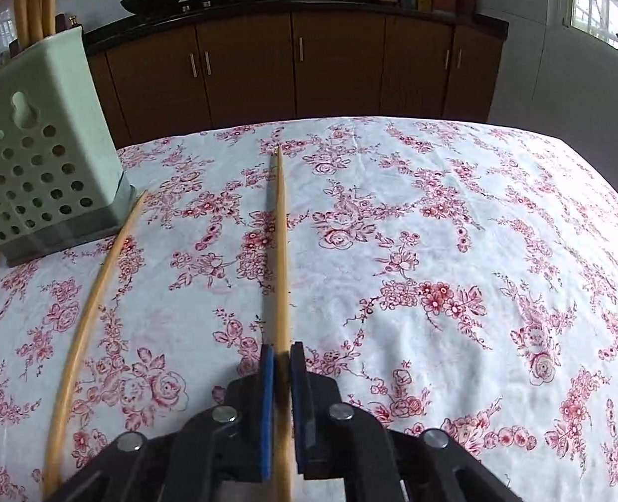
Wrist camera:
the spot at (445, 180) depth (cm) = 23.1
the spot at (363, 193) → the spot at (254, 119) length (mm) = 1212
